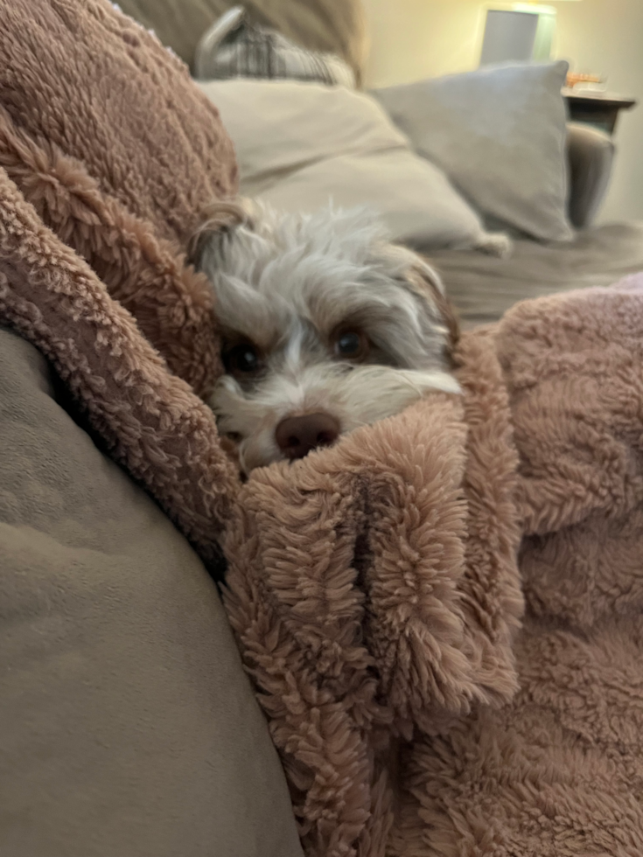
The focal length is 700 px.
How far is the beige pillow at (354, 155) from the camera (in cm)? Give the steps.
Opposite edges: (200, 82), (507, 249)
True size ≈ 28.9 cm
Size in pixels = sqrt((507 - 200)^2 + (249 - 82)^2) = 349 px
Distance = focal length * true size / size in pixels = 700 * 28.9 / 349 = 58.0 cm
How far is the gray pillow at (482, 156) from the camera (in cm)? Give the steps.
Opposite edges: (372, 94), (561, 94)
True size ≈ 18.4 cm
Size in pixels = 561 - 372 = 189 px
Distance = focal length * true size / size in pixels = 700 * 18.4 / 189 = 68.1 cm
